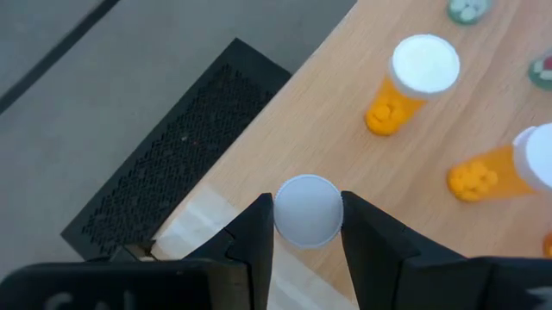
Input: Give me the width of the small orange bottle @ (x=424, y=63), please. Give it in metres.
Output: 0.023
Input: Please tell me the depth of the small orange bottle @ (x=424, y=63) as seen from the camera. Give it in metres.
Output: 0.109
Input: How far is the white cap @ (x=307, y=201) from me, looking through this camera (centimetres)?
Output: 10.2
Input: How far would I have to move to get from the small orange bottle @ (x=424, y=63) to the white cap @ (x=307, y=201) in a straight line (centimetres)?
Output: 7.1
